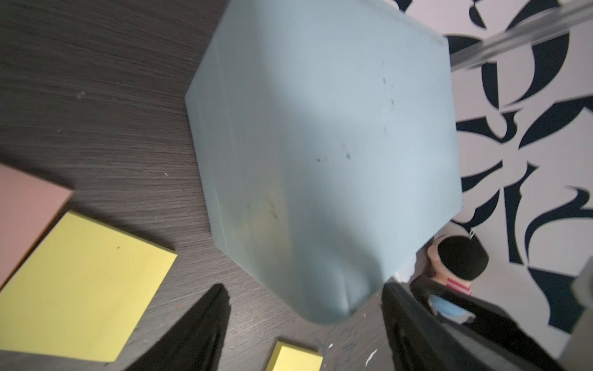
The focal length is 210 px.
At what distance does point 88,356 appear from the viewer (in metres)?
0.145

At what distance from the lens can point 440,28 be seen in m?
0.470

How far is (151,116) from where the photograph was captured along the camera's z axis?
181mm

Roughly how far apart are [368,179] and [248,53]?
0.071m

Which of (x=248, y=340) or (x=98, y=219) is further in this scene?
(x=248, y=340)

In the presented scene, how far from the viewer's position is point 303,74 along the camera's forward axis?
2.90 inches

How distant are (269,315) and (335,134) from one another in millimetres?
239

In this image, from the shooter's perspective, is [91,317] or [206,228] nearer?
[91,317]

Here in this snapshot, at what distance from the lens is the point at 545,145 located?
445 mm

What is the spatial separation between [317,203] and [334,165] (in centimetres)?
1.5

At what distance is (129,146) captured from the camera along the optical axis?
0.172 m

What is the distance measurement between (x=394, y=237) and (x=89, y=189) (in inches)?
8.46

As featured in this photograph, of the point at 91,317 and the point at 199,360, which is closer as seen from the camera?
the point at 199,360

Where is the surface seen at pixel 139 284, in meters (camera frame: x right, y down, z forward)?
(-0.128, 0.078, 0.163)

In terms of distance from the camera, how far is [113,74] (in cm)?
16.7

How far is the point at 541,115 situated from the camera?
45.1cm

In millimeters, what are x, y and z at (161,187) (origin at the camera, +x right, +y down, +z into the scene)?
(-124, 7, 184)

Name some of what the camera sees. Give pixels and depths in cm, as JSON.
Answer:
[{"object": "dark-haired doll", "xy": [459, 260], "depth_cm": 45.4}]
